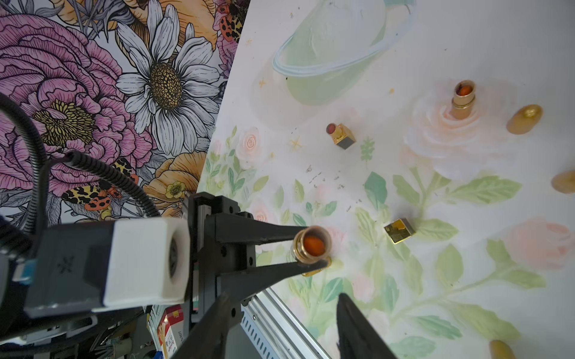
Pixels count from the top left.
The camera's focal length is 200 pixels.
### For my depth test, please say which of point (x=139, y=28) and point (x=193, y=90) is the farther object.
Point (x=193, y=90)

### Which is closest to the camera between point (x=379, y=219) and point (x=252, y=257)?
Point (x=252, y=257)

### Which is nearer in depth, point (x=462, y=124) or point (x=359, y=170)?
Point (x=462, y=124)

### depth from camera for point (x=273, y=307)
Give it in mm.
413 millimetres

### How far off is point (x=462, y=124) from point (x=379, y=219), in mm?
148 millimetres

